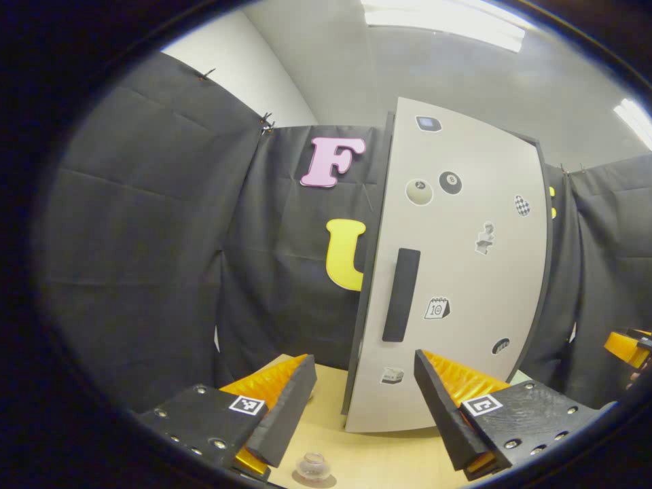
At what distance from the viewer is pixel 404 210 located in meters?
0.408

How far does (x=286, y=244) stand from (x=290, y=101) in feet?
5.316

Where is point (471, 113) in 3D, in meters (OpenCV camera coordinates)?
(1.388, -1.573, 1.451)

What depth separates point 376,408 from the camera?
38.2 cm

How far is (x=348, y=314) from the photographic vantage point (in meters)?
0.843

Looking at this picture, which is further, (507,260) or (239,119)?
(239,119)

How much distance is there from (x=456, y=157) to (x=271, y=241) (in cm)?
81.7

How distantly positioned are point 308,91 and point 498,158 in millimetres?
2290

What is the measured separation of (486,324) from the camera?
0.349m

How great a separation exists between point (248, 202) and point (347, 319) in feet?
2.539

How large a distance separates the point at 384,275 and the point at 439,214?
180 millimetres

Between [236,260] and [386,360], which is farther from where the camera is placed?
[236,260]

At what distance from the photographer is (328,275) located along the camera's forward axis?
880 millimetres

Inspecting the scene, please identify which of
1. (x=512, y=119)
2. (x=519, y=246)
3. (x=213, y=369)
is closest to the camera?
(x=519, y=246)

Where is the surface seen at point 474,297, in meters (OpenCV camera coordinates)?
(0.304, 0.128, 0.362)

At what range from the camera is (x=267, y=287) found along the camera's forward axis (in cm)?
95.2

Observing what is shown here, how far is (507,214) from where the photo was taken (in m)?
0.358

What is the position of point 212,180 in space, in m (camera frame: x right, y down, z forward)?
(-0.557, -0.340, 0.907)

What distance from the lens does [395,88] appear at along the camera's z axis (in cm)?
153.7

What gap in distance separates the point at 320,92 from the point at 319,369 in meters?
2.675

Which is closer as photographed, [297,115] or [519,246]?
[519,246]

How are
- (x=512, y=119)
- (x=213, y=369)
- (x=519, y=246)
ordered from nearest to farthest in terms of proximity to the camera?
(x=519, y=246)
(x=213, y=369)
(x=512, y=119)

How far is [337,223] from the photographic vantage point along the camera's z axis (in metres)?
0.909
